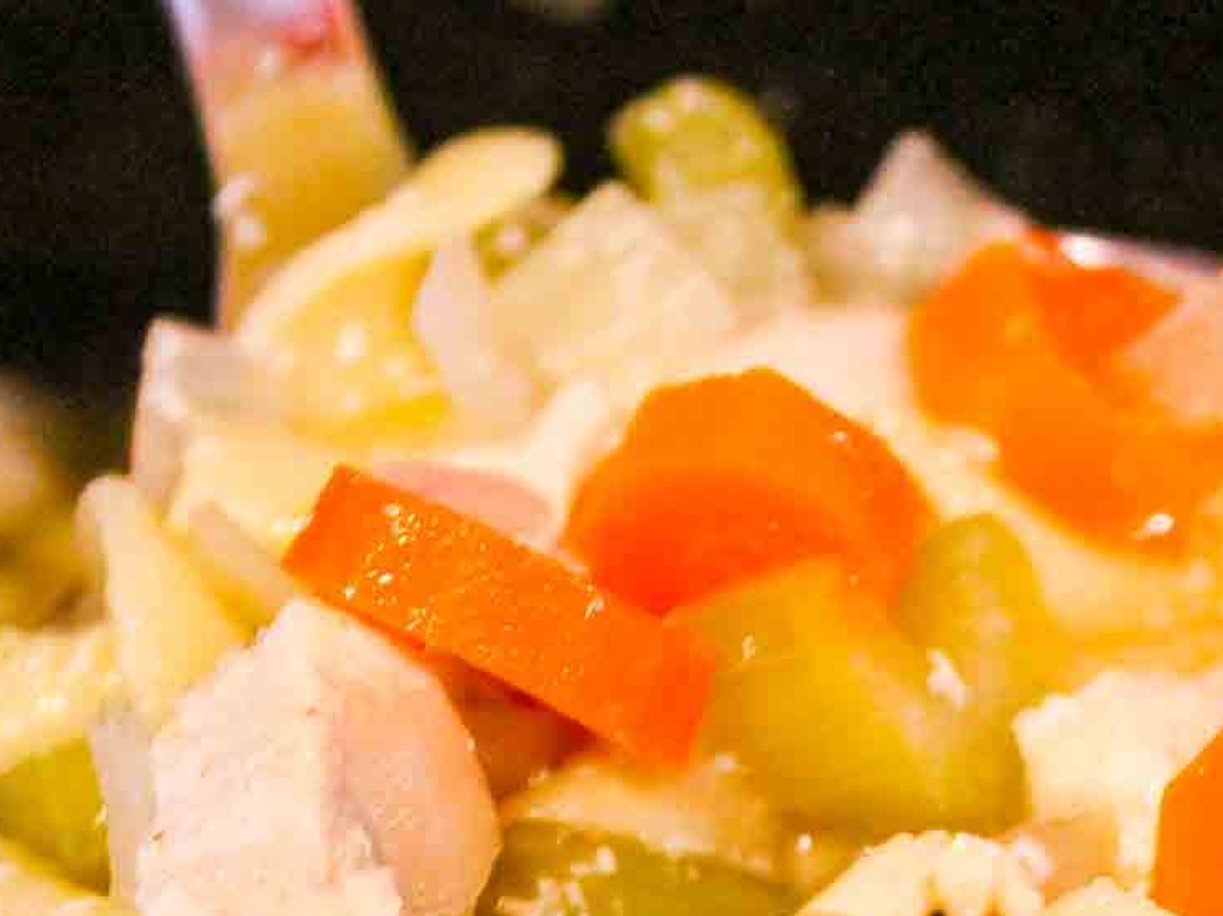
Q1. Estimate the distance between the camera and the chicken chunk at (x=1182, y=715). Report lengths in meters. Round it.
A1. About 0.18 metres

Q2. Not the pixel distance, the real one: how far is the diced celery at (x=851, y=712) from the chicken chunk at (x=1182, y=715)? Report lengths in meters. Round it.
A2. About 0.02 metres

Q3. How long is the diced celery at (x=851, y=712) at its longest point? Report lengths in meters. Round it.
A3. About 0.02 metres

